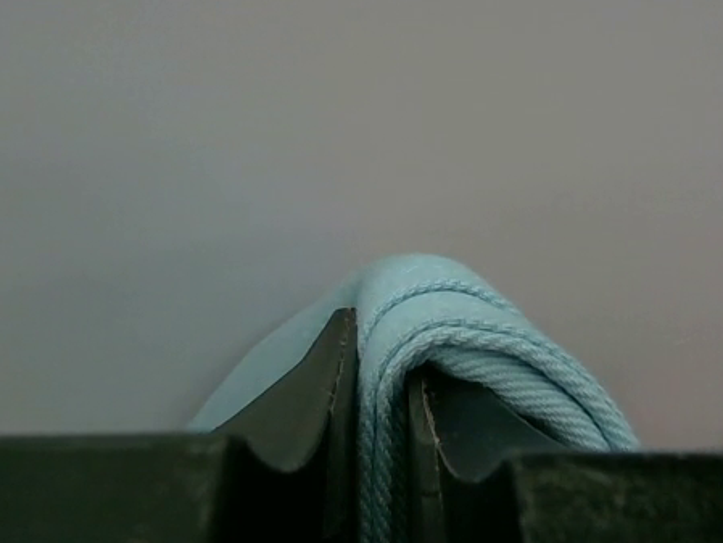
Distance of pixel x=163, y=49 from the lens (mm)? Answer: approx. 318 millimeters
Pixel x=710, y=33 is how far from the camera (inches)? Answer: approx. 15.5 inches
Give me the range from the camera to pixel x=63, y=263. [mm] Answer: approx. 361 millimeters
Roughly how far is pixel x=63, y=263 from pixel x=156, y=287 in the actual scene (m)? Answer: approx. 0.054 meters
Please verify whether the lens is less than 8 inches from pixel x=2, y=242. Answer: no
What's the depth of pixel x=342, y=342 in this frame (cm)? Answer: approx. 11.6 centimeters
